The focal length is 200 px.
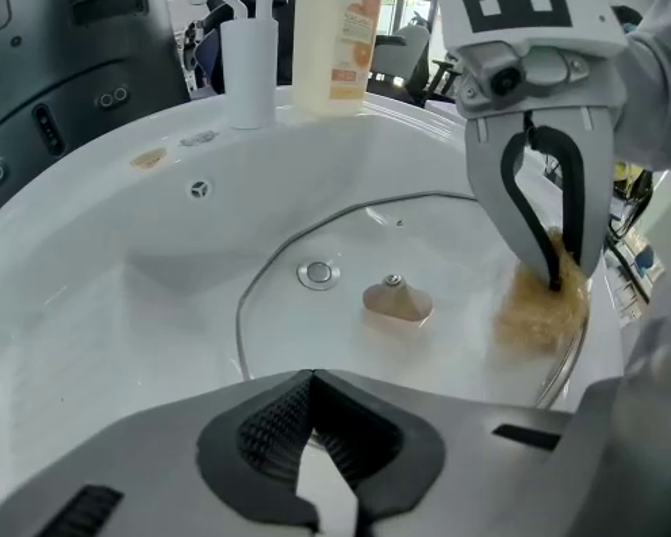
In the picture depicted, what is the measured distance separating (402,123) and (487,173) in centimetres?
22.9

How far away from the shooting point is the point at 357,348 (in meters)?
0.220

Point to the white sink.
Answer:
[81, 292]

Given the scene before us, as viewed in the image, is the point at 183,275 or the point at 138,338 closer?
the point at 138,338

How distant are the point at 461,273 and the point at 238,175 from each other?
1.064 ft

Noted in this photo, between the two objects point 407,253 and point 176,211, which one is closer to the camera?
point 176,211

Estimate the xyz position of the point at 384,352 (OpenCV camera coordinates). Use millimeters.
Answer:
(57, 94, 220)

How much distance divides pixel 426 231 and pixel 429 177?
8.3 cm

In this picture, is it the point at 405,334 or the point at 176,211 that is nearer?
the point at 176,211

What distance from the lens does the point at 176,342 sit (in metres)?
0.132

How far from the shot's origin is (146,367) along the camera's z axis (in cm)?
9.1

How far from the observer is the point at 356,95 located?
242 millimetres

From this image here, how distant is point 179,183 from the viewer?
149mm

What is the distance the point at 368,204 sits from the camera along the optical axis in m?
0.346

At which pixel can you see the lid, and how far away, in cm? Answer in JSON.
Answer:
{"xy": [459, 284], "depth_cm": 27.9}

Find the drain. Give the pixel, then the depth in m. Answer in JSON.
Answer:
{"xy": [317, 273], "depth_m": 0.281}

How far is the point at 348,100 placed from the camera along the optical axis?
0.240 meters

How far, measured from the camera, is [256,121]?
182 mm

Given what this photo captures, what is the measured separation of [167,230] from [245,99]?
157 millimetres

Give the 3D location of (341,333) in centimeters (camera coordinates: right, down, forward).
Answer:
(0.8, 7.6, 23.2)
